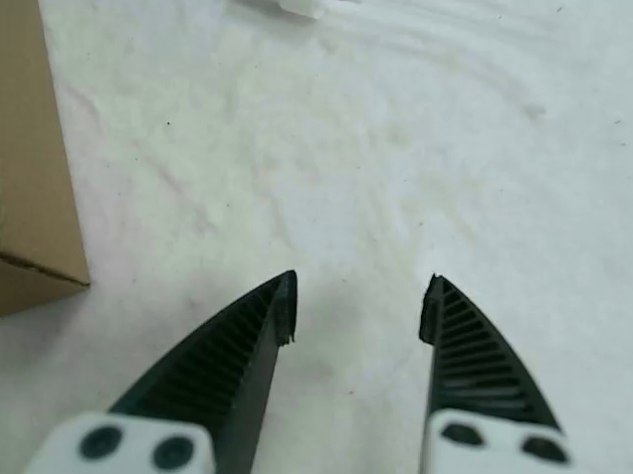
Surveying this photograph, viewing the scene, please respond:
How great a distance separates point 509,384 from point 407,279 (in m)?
0.098

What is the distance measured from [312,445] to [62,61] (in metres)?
0.223

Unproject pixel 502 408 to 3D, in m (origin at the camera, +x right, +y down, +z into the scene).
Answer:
(0.035, 0.032, 0.084)

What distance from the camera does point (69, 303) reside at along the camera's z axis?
183 millimetres

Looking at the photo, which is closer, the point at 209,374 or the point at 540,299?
the point at 209,374

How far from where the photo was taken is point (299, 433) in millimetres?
173

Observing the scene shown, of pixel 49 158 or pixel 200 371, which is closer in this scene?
pixel 200 371

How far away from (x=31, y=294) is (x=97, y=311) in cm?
2.3

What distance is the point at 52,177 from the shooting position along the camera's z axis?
183 millimetres

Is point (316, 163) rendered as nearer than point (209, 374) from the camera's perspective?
No

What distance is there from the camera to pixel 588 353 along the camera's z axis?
7.54 inches

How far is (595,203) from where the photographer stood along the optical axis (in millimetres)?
216

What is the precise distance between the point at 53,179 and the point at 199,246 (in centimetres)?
6.3

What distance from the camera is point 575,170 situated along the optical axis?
0.222 m

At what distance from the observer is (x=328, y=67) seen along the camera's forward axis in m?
0.229

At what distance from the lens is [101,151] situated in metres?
0.211

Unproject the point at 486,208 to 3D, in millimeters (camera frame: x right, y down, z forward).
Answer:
(81, -14, 212)

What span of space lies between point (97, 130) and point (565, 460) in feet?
0.727

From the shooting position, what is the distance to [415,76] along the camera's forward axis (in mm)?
237

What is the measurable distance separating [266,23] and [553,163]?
0.538 feet

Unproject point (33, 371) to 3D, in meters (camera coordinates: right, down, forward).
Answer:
(-0.106, 0.050, 0.170)
